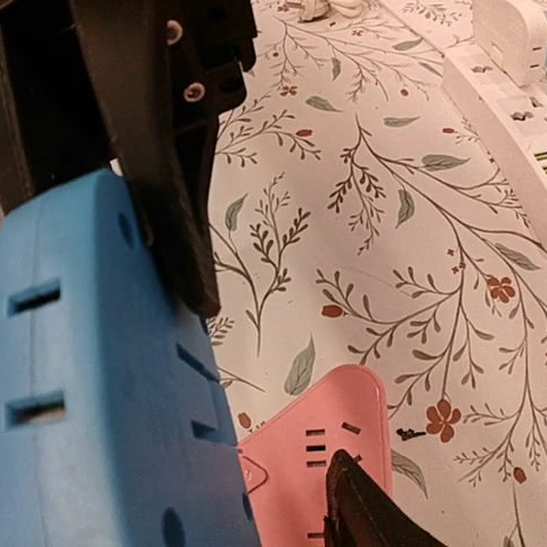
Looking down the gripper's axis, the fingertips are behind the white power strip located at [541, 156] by 0.104m.
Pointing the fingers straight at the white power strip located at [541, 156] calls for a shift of 0.170m right and 0.078m up.
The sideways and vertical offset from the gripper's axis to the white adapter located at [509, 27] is 0.166m right and 0.152m up.
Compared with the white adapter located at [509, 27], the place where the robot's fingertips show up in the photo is lower.
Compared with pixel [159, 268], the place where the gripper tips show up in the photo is lower.
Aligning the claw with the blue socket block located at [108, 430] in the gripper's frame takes 0.012m left and 0.062m up.
